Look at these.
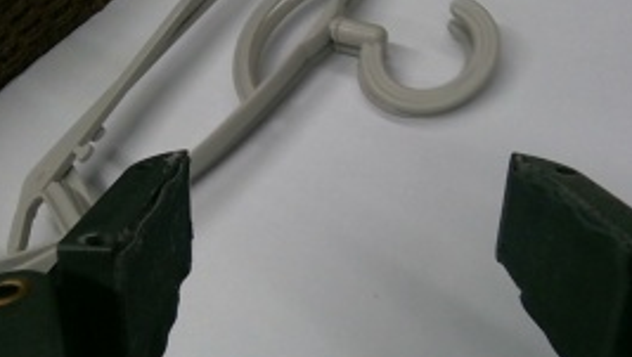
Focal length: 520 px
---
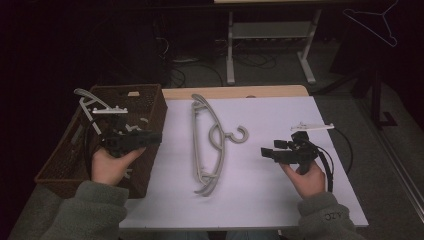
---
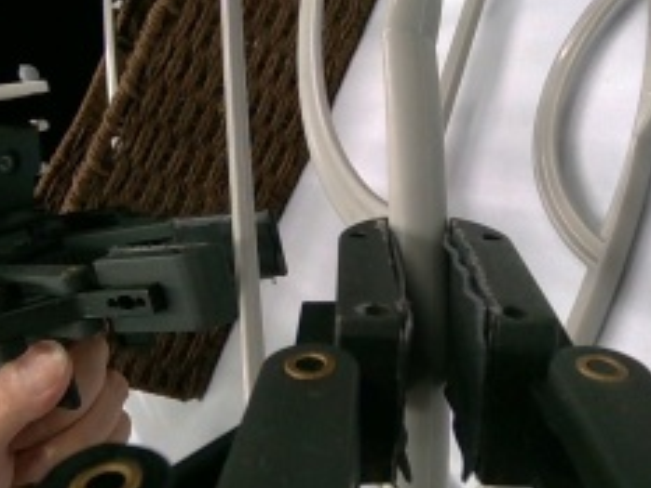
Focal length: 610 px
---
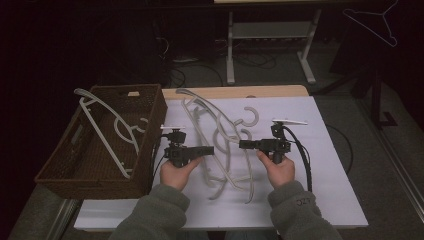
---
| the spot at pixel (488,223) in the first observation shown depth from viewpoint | 205 millimeters |
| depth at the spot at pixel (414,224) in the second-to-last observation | 93 millimeters |
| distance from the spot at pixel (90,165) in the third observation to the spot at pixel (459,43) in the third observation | 209 millimeters |
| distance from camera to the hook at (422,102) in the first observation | 238 millimeters |
